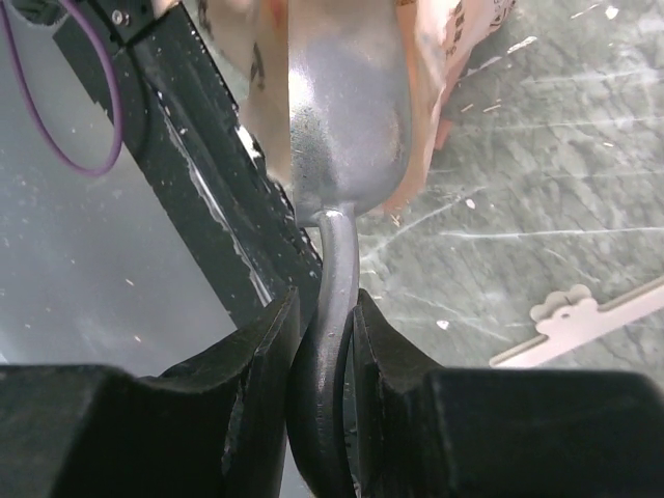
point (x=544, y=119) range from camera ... 27.5 centimeters
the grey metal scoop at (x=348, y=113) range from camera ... 11.9 centimeters
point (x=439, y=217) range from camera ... 31.8 centimeters
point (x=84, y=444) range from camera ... 3.3 centimeters
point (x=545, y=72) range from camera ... 26.6 centimeters
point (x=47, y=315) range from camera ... 49.3 centimeters
